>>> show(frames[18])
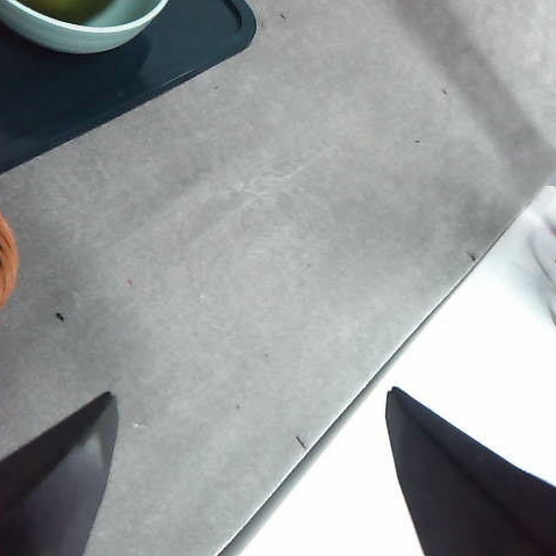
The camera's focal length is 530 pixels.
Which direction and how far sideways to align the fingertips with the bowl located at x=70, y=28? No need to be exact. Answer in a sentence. The TCP must translate sideways to align with the bowl located at x=70, y=28, by 10 cm left.
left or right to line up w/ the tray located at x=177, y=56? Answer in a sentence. With respect to the fingers, the tray located at x=177, y=56 is located on the left.
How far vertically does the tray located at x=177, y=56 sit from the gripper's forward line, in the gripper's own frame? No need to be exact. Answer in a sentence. Measured in the wrist cam image, the tray located at x=177, y=56's vertical distance from the end effector's aim line is 9 cm up.
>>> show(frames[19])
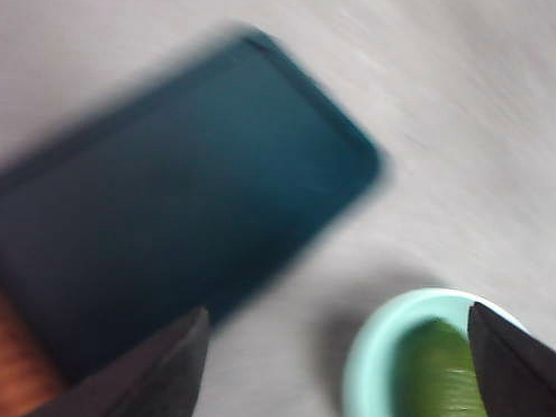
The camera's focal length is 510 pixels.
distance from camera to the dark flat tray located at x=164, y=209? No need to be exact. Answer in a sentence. The dark flat tray located at x=164, y=209 appears at a camera distance of 33 cm.
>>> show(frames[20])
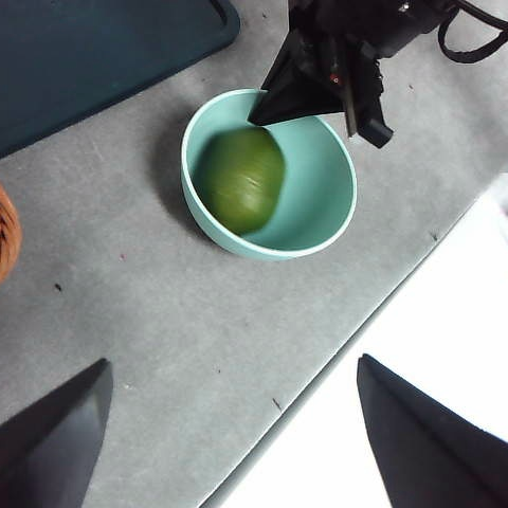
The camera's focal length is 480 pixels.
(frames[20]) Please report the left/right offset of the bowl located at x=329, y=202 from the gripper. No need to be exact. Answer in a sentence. The lateral move that lines the hand up with the bowl located at x=329, y=202 is 6 cm right.
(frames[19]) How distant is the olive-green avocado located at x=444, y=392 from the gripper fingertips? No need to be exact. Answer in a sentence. Measured at the fingertips, my distance to the olive-green avocado located at x=444, y=392 is 19 cm.
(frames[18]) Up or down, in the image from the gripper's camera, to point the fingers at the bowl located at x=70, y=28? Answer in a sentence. From the wrist cam's viewpoint, getting the tool on the bowl located at x=70, y=28 means going up.
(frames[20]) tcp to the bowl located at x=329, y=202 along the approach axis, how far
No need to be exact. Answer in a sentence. Ignoring sideways offset, the bowl located at x=329, y=202 is ahead of the fingertips along the gripper's pointing direction by 22 cm.
